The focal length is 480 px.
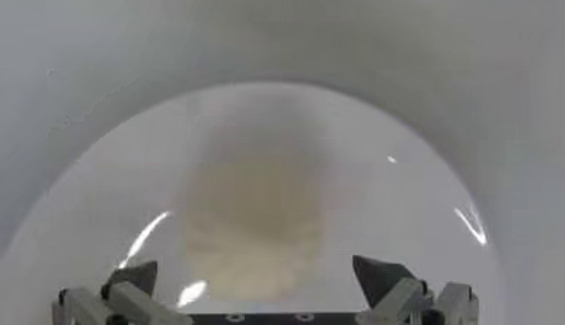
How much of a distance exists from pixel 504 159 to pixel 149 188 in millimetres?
246

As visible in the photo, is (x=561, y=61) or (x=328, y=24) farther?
(x=561, y=61)

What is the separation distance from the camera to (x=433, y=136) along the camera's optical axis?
332mm

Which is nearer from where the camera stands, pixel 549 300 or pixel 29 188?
pixel 29 188

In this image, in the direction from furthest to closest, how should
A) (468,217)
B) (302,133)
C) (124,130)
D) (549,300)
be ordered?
(549,300), (468,217), (302,133), (124,130)

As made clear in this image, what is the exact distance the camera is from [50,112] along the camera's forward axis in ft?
0.835

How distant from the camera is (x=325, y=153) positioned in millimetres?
289

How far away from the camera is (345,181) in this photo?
29.9cm

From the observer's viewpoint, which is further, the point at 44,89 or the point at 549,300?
the point at 549,300

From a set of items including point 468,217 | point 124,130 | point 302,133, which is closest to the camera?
point 124,130

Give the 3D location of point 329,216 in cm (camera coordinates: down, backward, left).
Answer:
(3.3, -30.1, -2.8)

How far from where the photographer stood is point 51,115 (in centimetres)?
25.5

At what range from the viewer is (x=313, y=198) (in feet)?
0.972

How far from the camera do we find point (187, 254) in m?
0.273

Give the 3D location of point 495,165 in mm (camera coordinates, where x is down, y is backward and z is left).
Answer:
(2, -348, -147)

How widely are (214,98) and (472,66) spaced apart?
19.1cm

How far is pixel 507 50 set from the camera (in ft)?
1.153

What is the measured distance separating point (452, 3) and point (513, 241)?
0.559 ft

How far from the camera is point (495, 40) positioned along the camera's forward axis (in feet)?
1.143

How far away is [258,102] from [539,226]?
0.233 meters

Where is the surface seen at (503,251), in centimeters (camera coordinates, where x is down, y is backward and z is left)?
(6.2, -35.0, -15.3)

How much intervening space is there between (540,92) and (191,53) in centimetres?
25.2

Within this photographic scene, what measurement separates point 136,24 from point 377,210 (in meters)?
0.185
